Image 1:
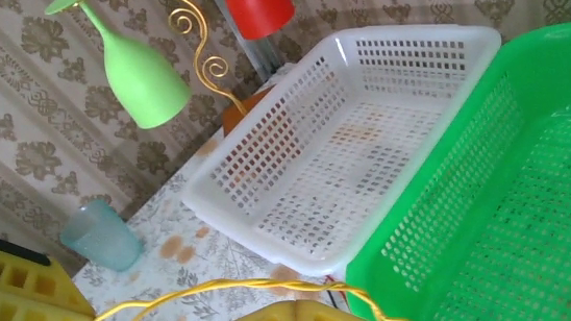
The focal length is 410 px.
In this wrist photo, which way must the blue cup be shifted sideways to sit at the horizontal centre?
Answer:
Right.
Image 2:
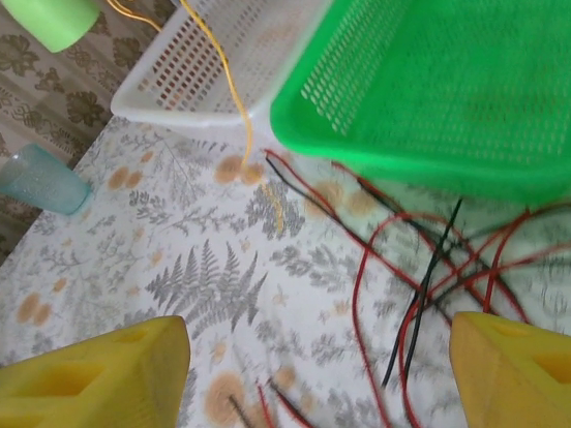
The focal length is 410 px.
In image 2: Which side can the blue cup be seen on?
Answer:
Left.
